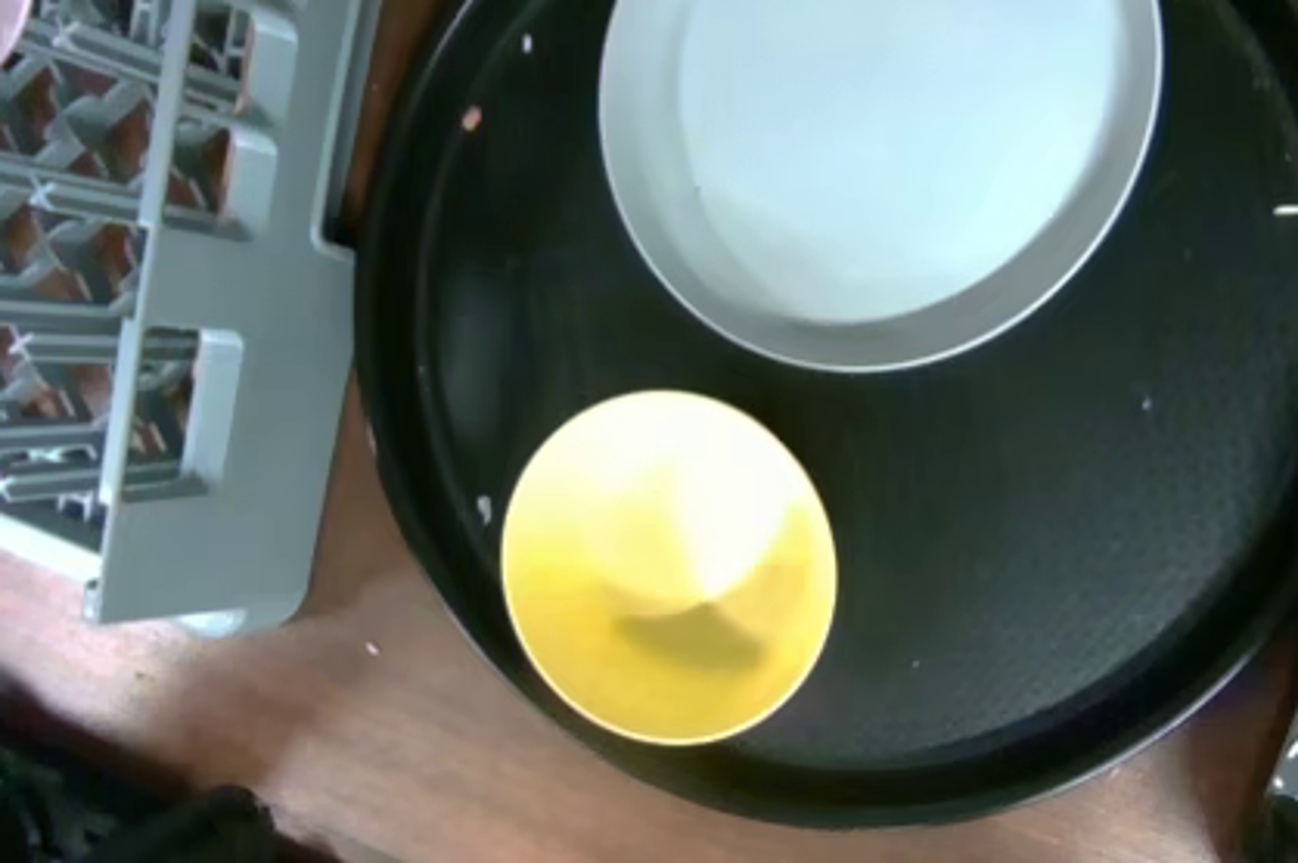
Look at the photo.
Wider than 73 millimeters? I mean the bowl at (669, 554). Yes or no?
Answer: yes
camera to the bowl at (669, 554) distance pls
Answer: 387 millimeters
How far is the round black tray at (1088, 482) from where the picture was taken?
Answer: 347 millimeters
